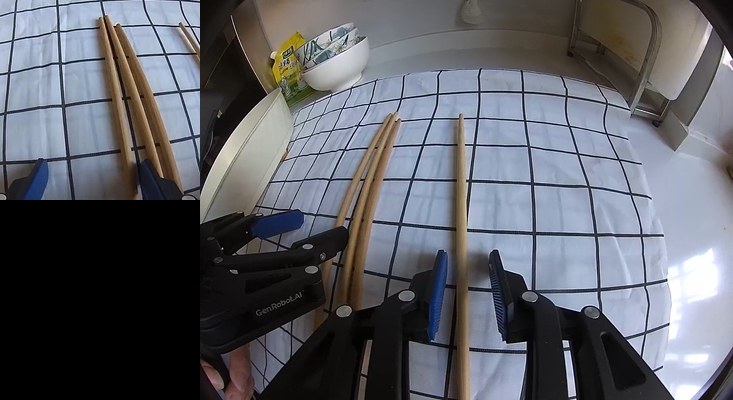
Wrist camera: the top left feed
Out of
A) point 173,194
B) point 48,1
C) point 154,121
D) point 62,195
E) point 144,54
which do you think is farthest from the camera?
point 48,1

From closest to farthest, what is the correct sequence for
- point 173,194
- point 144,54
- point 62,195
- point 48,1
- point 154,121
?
point 173,194 → point 62,195 → point 154,121 → point 144,54 → point 48,1

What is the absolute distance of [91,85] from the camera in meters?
0.148

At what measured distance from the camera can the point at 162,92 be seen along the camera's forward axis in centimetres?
14.7

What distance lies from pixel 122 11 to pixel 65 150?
0.493 ft

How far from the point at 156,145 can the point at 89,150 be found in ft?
0.157

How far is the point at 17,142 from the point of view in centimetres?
12.6

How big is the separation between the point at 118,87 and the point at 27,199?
10.3cm

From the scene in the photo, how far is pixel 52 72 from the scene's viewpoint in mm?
151

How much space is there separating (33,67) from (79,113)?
0.058 metres

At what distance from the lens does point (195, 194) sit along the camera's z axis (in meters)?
0.113

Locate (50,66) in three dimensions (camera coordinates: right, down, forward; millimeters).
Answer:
(-41, -29, 154)

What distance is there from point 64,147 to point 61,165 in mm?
13

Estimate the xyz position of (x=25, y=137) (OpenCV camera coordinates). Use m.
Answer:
(-0.054, 0.027, 0.128)

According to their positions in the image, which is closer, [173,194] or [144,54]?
[173,194]

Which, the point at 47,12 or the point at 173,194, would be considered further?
the point at 47,12

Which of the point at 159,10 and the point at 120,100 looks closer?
the point at 120,100

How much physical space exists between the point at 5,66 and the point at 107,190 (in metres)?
0.135

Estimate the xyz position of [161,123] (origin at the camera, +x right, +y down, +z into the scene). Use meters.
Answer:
(0.045, 0.017, 0.132)

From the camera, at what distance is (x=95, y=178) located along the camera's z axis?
118 millimetres

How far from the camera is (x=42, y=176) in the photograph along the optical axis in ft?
0.331

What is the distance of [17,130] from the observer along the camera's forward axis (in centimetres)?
13.0

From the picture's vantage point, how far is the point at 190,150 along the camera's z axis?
12.7 cm
